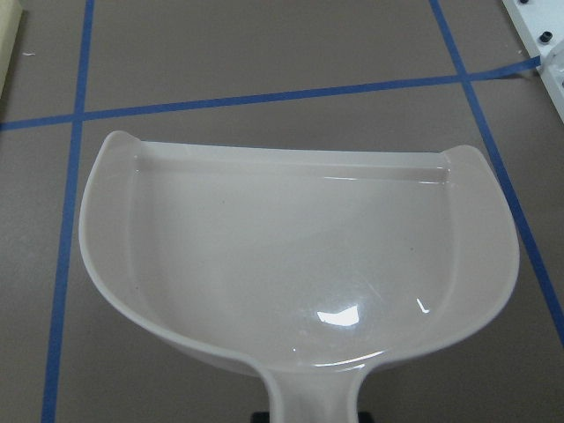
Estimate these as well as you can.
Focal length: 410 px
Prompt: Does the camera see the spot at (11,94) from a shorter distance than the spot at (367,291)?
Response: No

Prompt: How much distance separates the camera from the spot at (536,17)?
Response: 45.0 centimetres

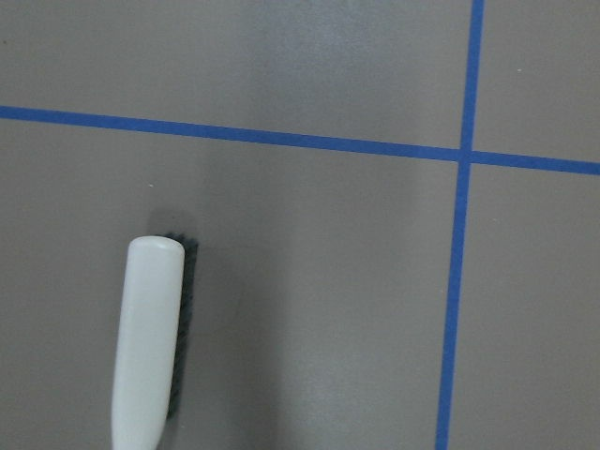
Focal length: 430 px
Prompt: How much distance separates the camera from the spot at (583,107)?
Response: 35.2 centimetres

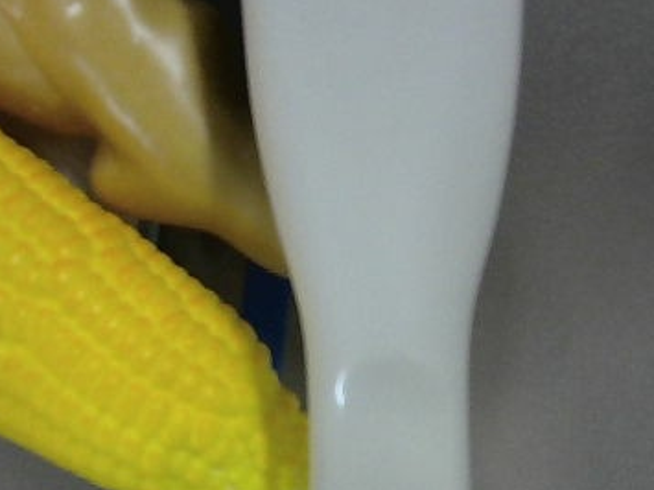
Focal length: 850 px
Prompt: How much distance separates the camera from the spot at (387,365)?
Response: 11.3 centimetres

